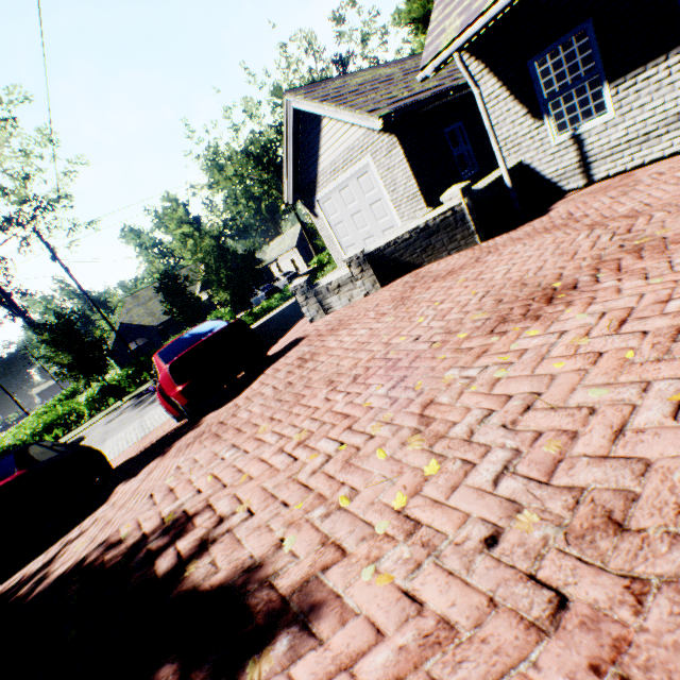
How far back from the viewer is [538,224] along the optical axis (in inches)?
236

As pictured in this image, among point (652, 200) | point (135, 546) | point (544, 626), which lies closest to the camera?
point (544, 626)

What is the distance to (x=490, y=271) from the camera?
4734 millimetres

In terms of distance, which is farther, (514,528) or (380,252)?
(380,252)

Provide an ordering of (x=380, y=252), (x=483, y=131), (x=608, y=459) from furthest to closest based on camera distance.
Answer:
(x=483, y=131)
(x=380, y=252)
(x=608, y=459)

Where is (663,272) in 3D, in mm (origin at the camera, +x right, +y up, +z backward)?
(2656, 554, -2791)

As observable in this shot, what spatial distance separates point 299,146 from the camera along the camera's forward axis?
11.8 m

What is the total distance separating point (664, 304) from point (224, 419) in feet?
16.0

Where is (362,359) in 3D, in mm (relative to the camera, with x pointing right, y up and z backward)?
(279, -240, -4156)

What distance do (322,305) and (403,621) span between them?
20.5 ft

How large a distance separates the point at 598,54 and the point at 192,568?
8989 millimetres

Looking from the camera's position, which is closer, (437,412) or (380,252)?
(437,412)

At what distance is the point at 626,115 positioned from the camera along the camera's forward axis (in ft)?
19.4

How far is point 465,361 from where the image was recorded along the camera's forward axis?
2.93 meters

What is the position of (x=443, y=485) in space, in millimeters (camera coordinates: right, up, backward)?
(592, -829, -1944)

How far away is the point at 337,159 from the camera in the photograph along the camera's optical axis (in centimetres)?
1100

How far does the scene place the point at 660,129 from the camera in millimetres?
5727

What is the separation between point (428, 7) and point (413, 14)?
833mm

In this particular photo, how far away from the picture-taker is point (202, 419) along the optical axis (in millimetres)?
6207

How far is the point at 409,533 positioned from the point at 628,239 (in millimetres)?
3980

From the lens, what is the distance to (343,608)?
5.32 ft

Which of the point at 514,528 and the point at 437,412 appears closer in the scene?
the point at 514,528

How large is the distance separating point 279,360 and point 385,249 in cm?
296
